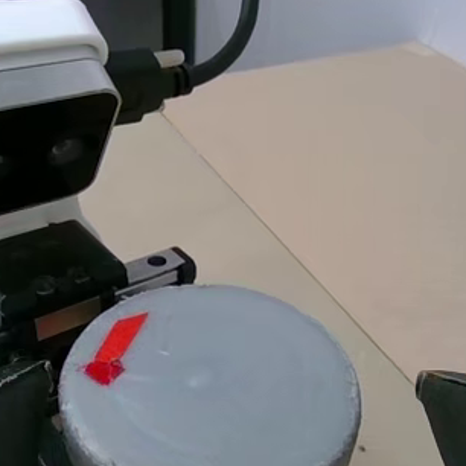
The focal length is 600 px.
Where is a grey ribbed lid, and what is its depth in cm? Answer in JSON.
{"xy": [221, 437], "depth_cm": 8.8}
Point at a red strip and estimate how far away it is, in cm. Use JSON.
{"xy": [107, 366], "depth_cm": 9.8}
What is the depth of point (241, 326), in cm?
10.5
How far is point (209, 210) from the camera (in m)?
0.476
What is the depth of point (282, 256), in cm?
43.6
